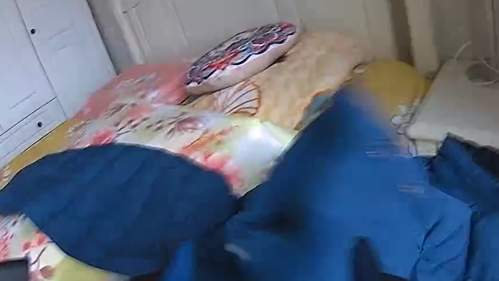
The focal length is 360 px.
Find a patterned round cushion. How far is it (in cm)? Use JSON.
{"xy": [252, 50], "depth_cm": 90.7}
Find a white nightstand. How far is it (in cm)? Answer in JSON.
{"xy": [494, 118], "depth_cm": 61.8}
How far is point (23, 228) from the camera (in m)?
0.38
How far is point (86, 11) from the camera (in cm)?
185.3
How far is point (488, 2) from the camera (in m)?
0.70
